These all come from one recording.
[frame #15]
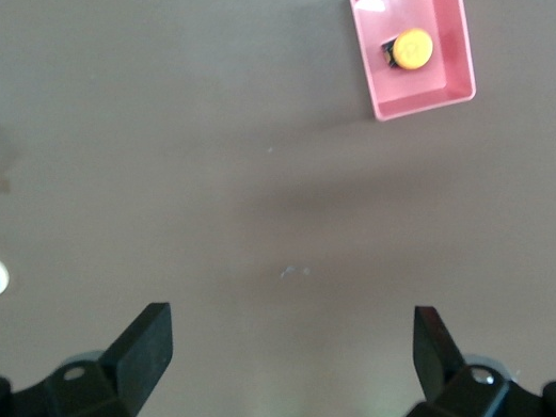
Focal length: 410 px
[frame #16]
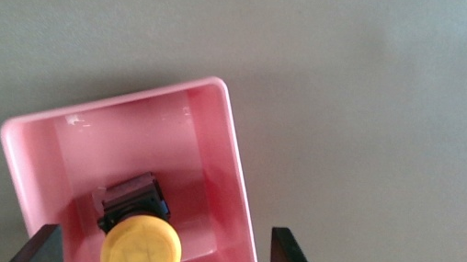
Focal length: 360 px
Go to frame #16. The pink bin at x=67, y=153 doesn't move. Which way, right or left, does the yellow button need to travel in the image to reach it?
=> Left
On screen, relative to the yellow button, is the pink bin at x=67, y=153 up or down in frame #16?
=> Up
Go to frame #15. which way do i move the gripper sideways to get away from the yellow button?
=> Left
